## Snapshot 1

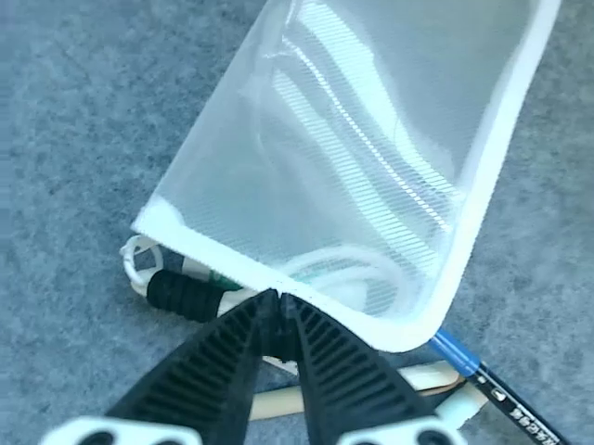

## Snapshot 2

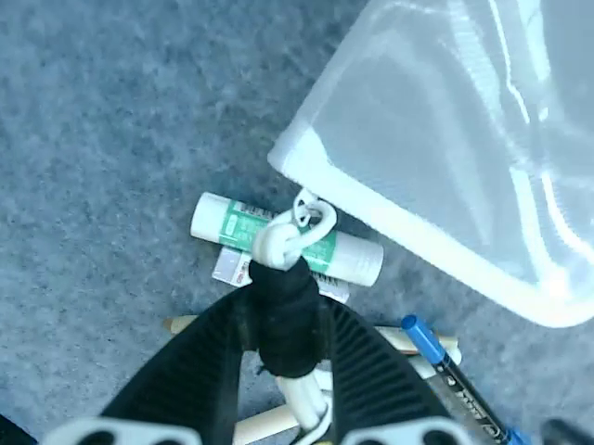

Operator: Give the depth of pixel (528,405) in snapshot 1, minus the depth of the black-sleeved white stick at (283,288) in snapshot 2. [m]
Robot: 0.066
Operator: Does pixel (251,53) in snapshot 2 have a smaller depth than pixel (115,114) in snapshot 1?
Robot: yep
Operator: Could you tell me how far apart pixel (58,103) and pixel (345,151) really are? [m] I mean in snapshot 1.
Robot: 0.147
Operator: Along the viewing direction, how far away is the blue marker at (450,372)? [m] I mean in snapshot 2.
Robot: 0.198
